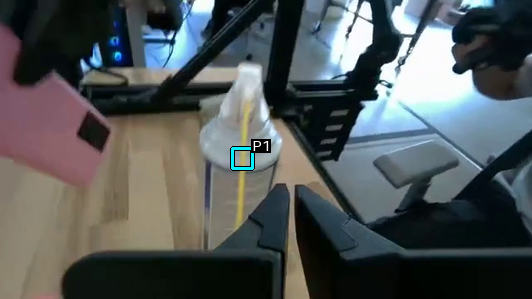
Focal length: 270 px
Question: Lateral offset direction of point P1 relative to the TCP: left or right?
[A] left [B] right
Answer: [A] left

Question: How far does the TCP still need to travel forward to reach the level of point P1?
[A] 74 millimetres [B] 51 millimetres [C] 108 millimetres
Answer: [A] 74 millimetres

